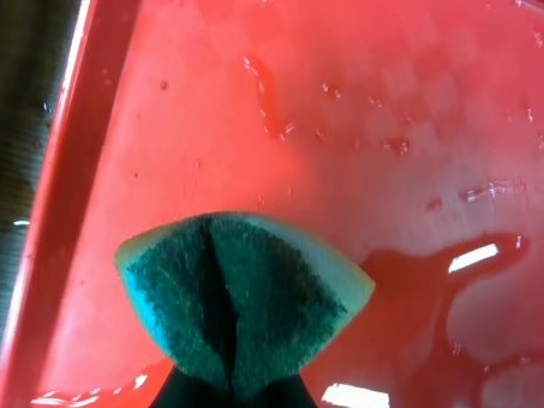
[request] Which of point (x=219, y=328) or point (x=488, y=358) is the shorter distance from the camera?
[reply] Point (x=219, y=328) is closer to the camera.
[request] I want to know how far point (x=256, y=153) is from the camera. Roughly is fine.
[reply] It's 142 millimeters away.
[request] From where this photo was taken, how far away is point (x=220, y=77)? Roughly is fine.
[reply] It's 134 millimeters away.
